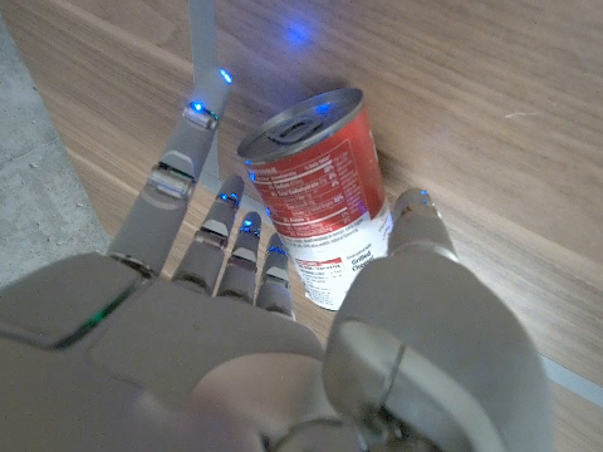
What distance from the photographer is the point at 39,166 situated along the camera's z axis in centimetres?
32.6

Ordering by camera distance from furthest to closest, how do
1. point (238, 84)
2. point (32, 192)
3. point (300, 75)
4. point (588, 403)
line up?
point (32, 192), point (588, 403), point (238, 84), point (300, 75)

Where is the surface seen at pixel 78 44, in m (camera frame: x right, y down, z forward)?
(-0.185, -0.139, 0.224)

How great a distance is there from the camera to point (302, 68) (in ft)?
0.527

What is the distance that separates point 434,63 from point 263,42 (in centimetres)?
9.2

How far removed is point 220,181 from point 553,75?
0.719 ft

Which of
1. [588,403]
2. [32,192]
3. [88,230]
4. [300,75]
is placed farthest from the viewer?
[88,230]

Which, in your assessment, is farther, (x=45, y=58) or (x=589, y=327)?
(x=45, y=58)

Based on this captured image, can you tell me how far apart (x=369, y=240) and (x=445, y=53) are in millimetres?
85

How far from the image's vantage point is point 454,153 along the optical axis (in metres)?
0.155

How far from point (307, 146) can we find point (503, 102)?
0.306ft

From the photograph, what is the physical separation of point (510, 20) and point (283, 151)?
10.1cm

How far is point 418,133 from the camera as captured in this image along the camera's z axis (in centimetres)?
15.6

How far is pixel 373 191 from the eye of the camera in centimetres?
14.0

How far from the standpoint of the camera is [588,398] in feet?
0.714

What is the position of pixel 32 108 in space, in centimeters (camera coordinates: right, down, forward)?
(-29.7, -12.0, 29.4)

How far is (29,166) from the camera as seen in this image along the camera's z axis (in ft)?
1.037

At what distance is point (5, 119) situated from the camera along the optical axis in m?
0.277

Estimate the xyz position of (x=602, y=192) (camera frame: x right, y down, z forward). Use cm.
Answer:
(14.0, -1.4, 13.8)

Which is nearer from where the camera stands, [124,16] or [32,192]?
[124,16]

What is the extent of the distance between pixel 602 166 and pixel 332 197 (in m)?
0.121

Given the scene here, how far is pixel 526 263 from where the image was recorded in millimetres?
174

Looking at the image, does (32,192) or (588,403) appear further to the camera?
(32,192)
